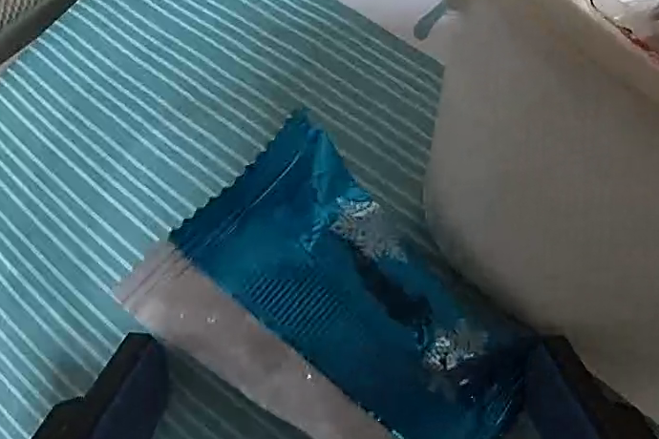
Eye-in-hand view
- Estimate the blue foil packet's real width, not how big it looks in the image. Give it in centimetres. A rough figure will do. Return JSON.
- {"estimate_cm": 3}
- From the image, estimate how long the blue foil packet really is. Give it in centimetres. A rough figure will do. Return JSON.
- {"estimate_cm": 8}
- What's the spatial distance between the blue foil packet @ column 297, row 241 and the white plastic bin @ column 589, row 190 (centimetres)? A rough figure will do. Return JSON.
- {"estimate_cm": 6}
